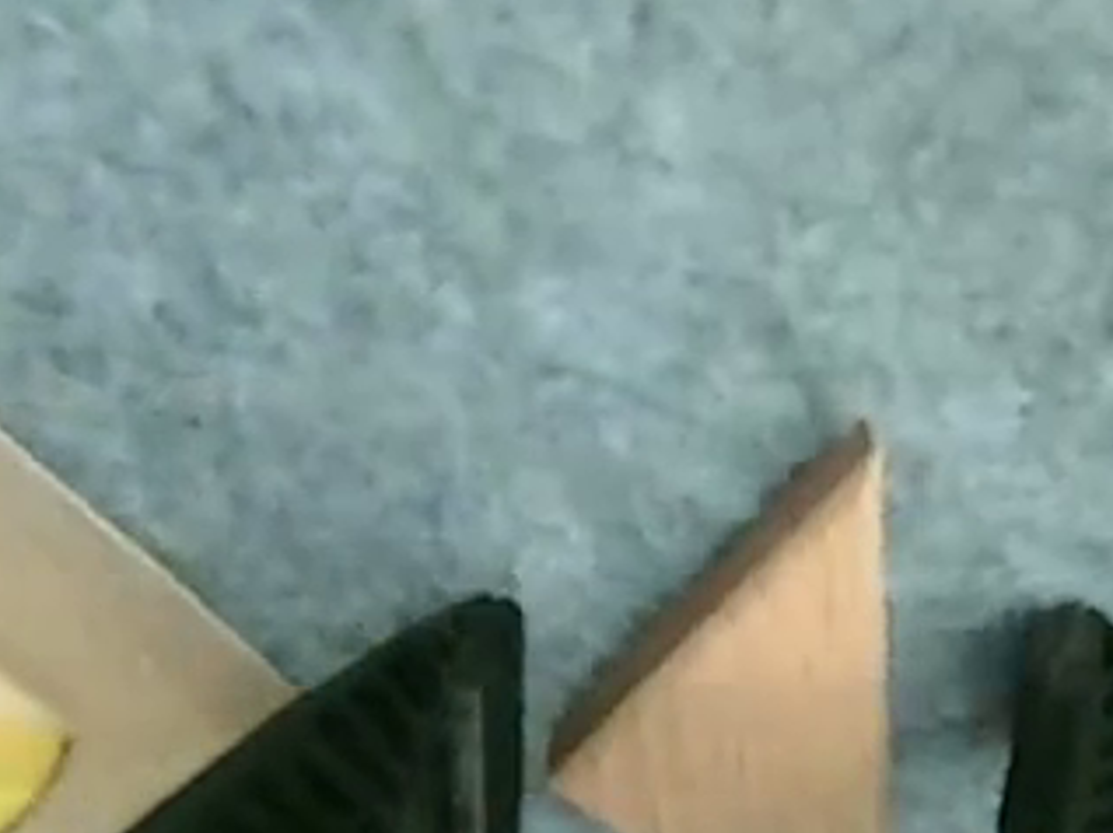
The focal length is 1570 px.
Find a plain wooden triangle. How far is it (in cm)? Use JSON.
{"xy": [775, 719], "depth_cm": 11.0}
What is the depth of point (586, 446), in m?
0.112
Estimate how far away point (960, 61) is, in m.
0.101
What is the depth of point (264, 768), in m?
0.098
